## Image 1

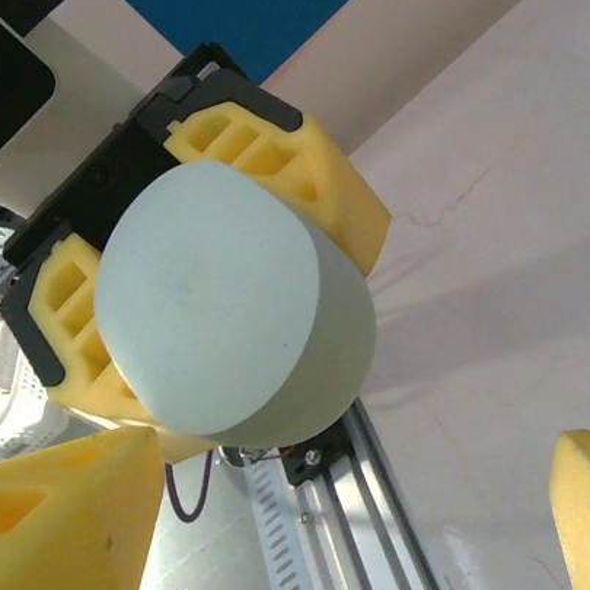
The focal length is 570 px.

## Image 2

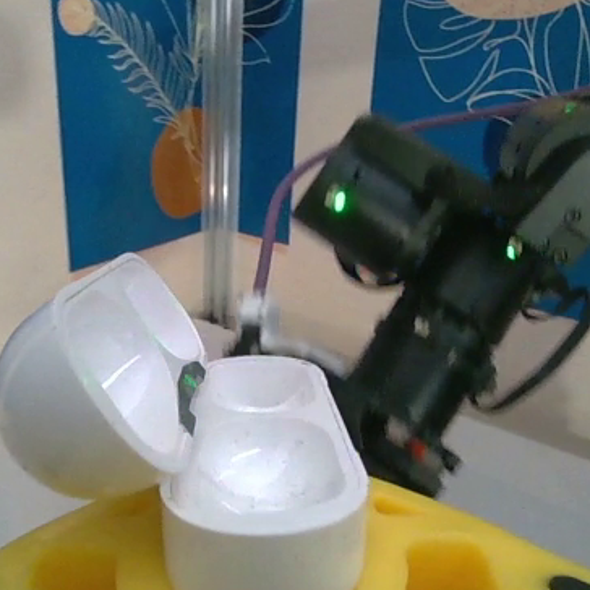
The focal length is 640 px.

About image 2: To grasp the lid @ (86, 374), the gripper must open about 0.022 meters.
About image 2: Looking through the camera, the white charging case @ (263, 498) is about 0.062 meters away.
